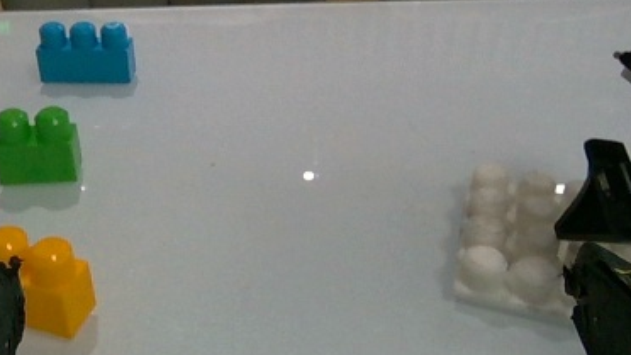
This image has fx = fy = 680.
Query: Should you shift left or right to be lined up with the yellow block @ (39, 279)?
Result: The answer is left.
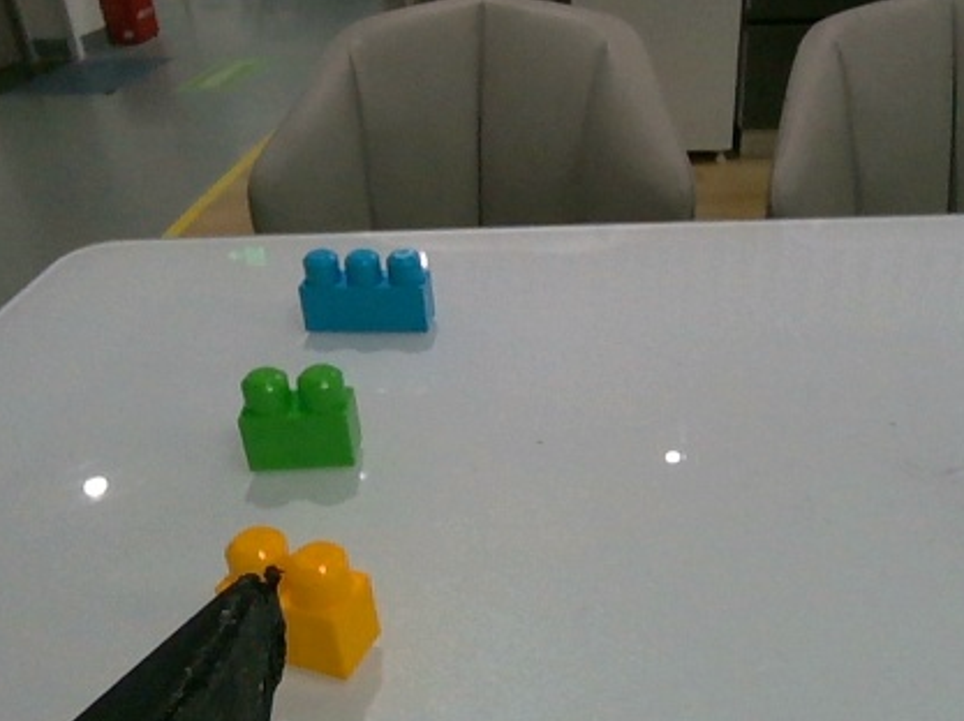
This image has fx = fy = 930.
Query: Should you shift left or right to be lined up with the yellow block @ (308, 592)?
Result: The answer is left.
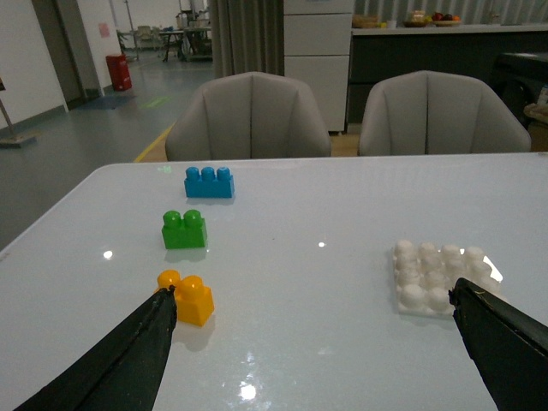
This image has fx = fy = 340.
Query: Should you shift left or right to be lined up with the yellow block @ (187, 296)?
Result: The answer is left.
